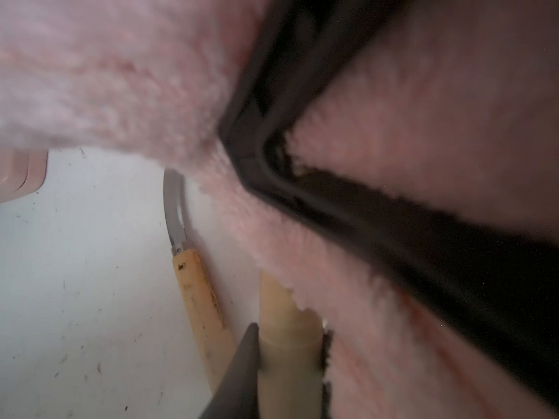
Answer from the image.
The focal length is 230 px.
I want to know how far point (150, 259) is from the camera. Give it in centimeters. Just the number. 20.8
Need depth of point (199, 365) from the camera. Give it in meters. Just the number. 0.178
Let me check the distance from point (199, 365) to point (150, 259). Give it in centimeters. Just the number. 9.1
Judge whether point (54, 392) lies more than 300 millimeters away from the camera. No
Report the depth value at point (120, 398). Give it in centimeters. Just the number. 18.4
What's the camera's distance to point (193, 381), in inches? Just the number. 6.9
